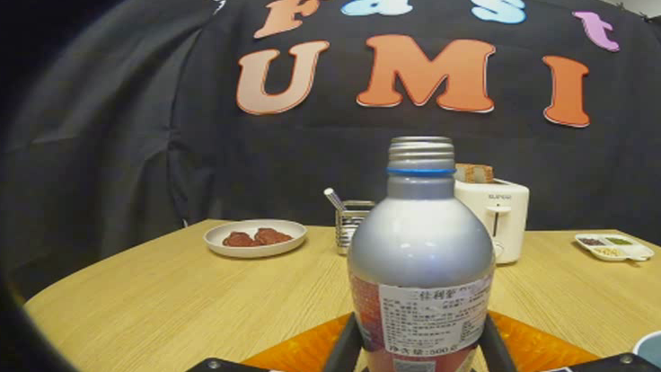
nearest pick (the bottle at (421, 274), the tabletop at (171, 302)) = The bottle.
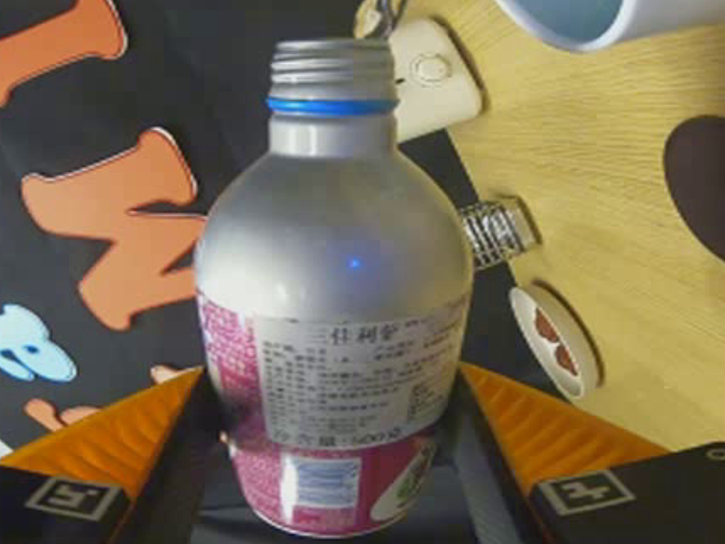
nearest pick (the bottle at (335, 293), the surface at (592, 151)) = The bottle at (335, 293).
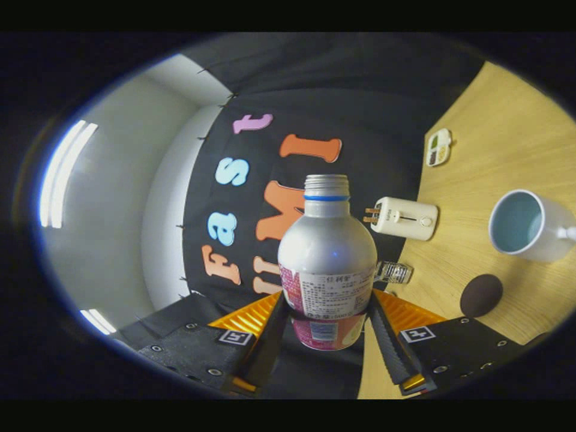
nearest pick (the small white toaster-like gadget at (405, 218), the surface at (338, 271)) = The surface at (338, 271).
